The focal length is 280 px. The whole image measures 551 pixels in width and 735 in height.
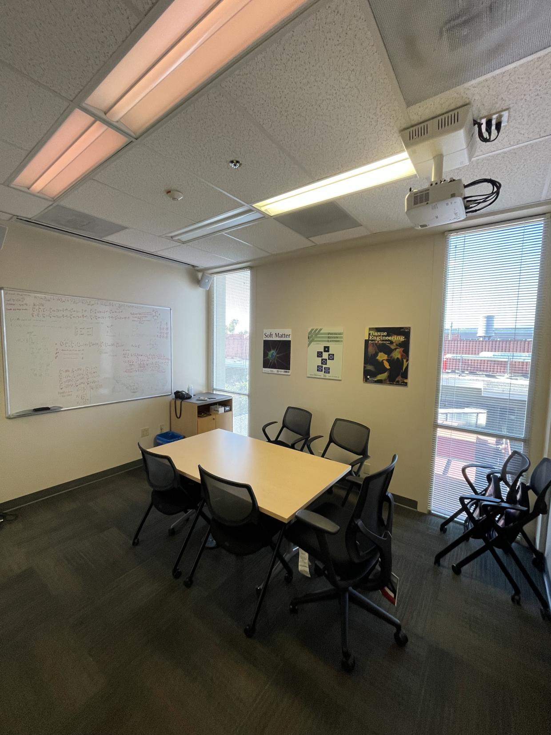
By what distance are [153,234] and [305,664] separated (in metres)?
3.57

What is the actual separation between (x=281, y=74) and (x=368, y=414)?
285 centimetres

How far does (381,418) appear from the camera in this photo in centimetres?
308

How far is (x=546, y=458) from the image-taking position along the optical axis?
2010 mm

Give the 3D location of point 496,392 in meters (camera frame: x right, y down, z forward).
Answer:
(2.01, 0.23, 2.54)

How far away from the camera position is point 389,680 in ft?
4.73

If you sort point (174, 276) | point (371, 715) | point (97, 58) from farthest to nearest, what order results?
point (174, 276) → point (371, 715) → point (97, 58)

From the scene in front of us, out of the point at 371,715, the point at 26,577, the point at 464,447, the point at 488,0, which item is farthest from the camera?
the point at 464,447

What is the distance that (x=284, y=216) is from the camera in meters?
2.43

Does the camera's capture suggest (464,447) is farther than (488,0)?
Yes

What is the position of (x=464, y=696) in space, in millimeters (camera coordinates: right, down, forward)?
(929, 1622, 1380)

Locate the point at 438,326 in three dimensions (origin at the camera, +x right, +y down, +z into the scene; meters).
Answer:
(1.59, -0.40, 2.73)

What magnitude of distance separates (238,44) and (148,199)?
54.9 inches

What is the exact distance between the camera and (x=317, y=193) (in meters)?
2.08

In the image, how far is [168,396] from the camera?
166 inches

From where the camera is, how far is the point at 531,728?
4.15 feet

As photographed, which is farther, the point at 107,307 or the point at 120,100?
the point at 107,307

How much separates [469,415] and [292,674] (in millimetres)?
2424

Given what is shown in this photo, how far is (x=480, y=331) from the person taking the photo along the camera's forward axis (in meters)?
2.59

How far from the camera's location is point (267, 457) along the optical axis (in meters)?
2.44

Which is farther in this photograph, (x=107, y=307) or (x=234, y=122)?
(x=107, y=307)

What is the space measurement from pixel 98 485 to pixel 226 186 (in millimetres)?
3509

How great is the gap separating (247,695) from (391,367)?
2.65 metres
